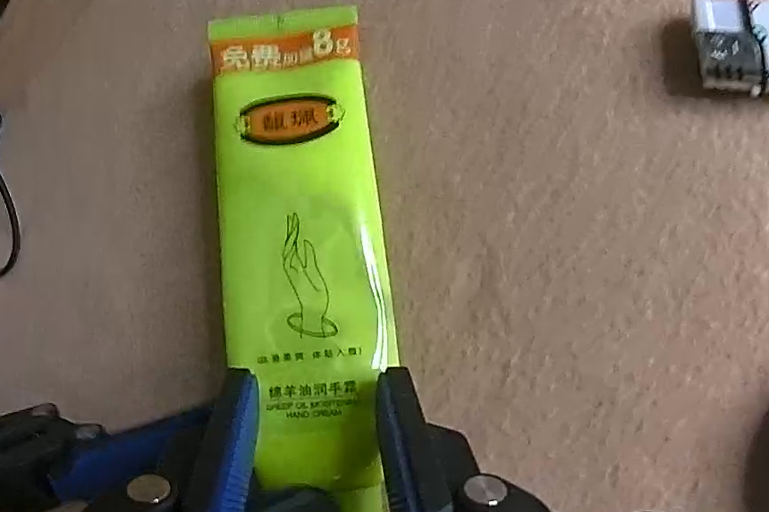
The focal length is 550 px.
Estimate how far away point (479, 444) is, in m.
0.12
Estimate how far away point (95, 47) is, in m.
0.24
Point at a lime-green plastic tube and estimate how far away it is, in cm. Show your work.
Pixel: (309, 323)
Opposite edges: (223, 299), (388, 281)
Span in pixels = √((388 − 223)² + (299 − 281)²) = 166 px
True span ≈ 4.4 cm
Depth = focal length × true span / span in pixels = 550 × 4.4 / 166 = 14.6 cm
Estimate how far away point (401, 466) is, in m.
0.09
